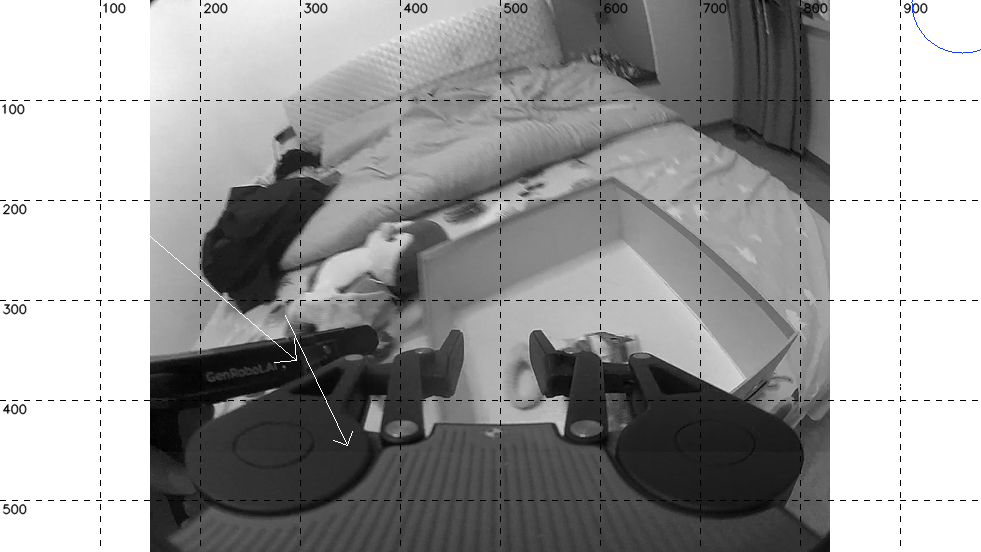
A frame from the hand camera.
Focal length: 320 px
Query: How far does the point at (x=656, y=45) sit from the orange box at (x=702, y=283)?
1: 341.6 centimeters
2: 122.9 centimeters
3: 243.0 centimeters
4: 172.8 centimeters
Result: 4
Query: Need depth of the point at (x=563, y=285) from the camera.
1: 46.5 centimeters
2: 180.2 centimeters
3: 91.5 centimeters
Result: 1
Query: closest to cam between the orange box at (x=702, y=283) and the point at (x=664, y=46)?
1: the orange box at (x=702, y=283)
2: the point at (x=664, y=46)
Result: 1
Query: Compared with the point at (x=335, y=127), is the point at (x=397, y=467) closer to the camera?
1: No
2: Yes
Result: 2
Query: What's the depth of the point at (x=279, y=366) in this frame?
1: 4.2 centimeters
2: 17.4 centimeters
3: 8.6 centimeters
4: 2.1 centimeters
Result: 2
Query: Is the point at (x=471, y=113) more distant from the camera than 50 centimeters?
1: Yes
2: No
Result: 1
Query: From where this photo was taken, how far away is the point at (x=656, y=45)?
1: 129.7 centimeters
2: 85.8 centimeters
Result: 1
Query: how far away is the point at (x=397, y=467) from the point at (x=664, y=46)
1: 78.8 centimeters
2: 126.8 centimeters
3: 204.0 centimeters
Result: 3
